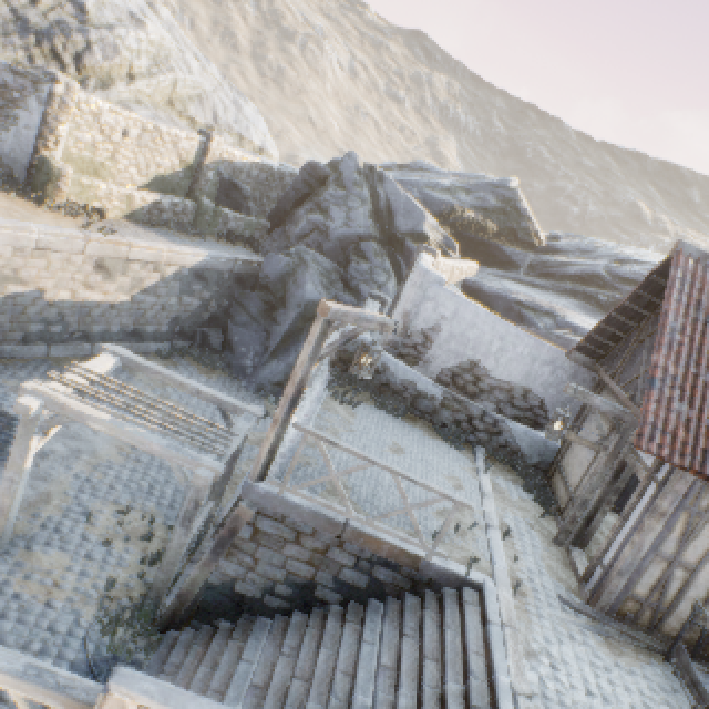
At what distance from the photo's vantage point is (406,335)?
17.6 m

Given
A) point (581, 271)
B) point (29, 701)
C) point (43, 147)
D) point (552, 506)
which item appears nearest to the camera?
point (29, 701)

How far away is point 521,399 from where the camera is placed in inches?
671

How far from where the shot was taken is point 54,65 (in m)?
26.9

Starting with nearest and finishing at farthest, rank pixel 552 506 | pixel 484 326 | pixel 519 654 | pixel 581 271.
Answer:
1. pixel 519 654
2. pixel 552 506
3. pixel 484 326
4. pixel 581 271

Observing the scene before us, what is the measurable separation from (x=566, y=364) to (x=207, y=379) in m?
11.5

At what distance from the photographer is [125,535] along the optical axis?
45.5 feet

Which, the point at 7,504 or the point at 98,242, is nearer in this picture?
the point at 7,504

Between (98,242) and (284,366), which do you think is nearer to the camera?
(98,242)

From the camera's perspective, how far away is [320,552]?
36.2ft

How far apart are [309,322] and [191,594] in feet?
45.9

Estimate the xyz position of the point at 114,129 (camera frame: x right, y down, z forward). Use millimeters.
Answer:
(-6998, -6516, 22677)

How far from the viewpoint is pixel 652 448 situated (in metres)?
10.4

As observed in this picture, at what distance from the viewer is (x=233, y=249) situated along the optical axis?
1036 inches

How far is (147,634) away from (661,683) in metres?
8.22

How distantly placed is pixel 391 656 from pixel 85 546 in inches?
255

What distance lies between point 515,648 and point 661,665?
10.3 feet

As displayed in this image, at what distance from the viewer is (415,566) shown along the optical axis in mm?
10779

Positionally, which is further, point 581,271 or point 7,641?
point 581,271

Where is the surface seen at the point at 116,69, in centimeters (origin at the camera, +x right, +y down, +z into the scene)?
(-870, -1041, 2873)

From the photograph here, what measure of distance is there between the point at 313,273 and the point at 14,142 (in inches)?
361

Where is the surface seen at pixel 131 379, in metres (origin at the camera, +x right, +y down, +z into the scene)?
(-6.17, 0.84, 20.64)

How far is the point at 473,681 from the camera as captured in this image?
858cm
